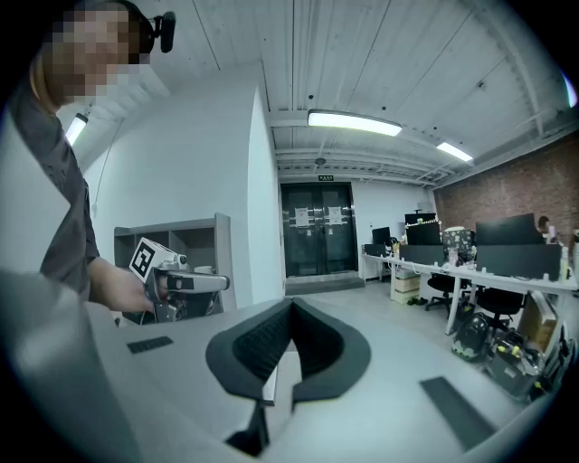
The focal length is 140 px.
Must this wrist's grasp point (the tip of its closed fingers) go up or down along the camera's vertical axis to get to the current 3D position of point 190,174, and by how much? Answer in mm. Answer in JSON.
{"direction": "up", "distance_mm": 390}

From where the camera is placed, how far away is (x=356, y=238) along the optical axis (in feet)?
10.863

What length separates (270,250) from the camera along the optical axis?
1209 millimetres

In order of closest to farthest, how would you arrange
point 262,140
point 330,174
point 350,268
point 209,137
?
point 209,137 → point 262,140 → point 330,174 → point 350,268

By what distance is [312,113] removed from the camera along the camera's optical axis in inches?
44.53

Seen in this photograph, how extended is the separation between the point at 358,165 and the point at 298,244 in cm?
246.3

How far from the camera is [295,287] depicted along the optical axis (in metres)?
3.049

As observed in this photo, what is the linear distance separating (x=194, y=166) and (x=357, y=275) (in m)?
3.752

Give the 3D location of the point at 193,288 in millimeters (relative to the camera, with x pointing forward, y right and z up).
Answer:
(161, -139, -81)

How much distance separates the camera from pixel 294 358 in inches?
34.15

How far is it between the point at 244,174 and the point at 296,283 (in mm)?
3023

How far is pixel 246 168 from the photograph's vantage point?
66.2 cm

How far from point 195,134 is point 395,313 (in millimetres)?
3038

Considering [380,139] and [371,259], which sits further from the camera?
[371,259]

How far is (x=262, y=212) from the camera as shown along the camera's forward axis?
1.010m

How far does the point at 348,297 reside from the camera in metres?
2.450

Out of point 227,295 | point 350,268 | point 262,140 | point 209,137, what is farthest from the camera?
point 350,268

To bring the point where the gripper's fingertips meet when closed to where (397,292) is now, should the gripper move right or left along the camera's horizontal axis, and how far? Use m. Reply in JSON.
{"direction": "right", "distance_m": 1.840}

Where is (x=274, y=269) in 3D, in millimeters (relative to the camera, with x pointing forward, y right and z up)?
(1419, -178, -413)

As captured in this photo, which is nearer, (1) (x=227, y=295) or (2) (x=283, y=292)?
(1) (x=227, y=295)

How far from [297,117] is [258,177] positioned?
4.284 feet

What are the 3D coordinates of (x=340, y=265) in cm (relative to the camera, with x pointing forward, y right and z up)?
(334.4, 126.8, -87.8)

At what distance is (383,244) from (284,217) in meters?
2.307

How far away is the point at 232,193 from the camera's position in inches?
25.56

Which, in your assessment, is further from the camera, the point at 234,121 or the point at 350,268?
the point at 350,268

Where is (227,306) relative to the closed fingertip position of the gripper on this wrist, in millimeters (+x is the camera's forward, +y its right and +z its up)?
(408, -268, -270)

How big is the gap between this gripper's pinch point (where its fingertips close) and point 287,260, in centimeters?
331.9
